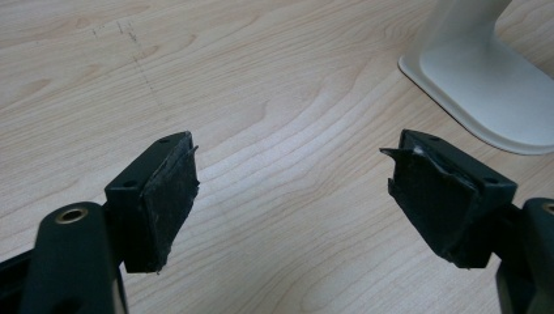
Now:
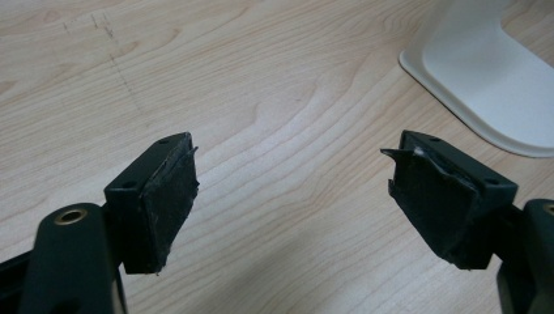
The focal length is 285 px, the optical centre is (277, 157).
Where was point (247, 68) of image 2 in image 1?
[257, 70]
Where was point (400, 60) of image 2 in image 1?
[399, 65]
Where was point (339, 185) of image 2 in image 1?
[340, 175]
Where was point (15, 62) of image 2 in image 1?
[50, 62]
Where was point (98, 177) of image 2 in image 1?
[123, 163]
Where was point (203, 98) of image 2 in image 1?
[217, 96]
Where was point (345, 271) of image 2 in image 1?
[345, 251]
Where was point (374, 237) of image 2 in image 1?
[372, 222]
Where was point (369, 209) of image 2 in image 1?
[367, 198]
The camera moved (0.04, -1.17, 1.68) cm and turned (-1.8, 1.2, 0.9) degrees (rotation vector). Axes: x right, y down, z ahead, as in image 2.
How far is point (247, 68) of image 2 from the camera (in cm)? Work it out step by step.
In image 1: (257, 70)
Lens distortion: small
With the camera's turn undone = (257, 70) rotated by (1.8, -1.2, -0.9) degrees = (249, 60)
Shift in y = 60 - 68 = -8 px, too small to triangulate
Depth by eye: about 21.5 cm
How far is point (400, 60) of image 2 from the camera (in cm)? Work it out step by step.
In image 1: (399, 65)
Lens distortion: small
With the camera's turn undone = (399, 65) rotated by (1.8, -1.2, -0.9) degrees = (392, 54)
Shift in x = 392 - 400 = -8 px, too small to triangulate
Depth by eye: about 23.0 cm
